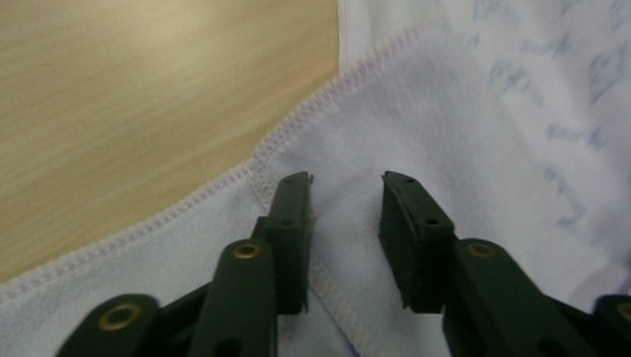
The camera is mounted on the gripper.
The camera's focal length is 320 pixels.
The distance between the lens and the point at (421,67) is 15.2 centimeters.
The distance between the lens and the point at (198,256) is 9.8 centimeters.
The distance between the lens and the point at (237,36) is 17.3 centimeters.
